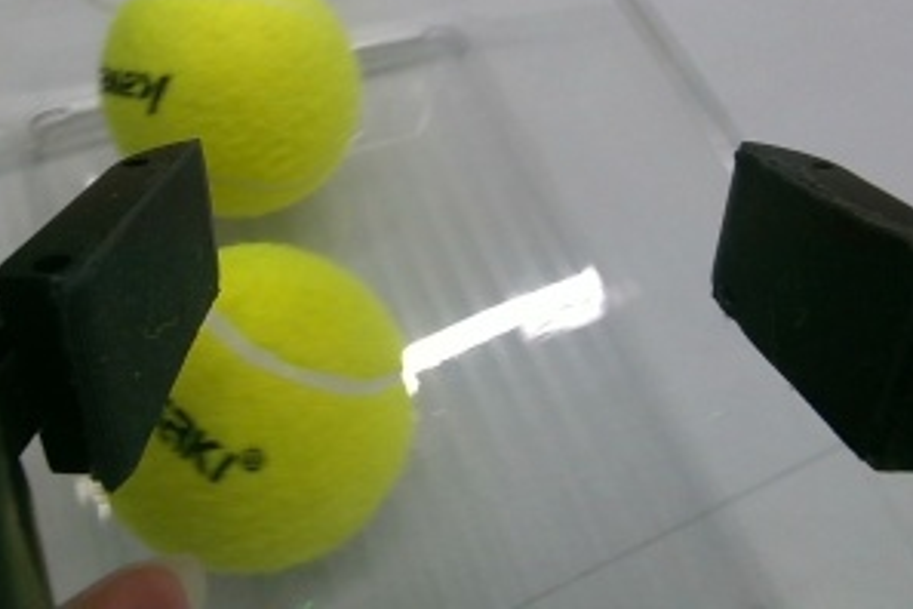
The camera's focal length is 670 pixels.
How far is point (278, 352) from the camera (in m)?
0.133
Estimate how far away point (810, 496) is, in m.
0.190
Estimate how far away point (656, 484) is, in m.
0.184
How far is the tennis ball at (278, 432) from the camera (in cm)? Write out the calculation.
Physical span ≈ 6.4 cm
Edges: (218, 566), (349, 278)
Apparent span = √((349 − 218)² + (566 − 278)²) = 316 px
Depth = focal length × physical span / apparent span = 670 × 6.4 / 316 = 13.6 cm
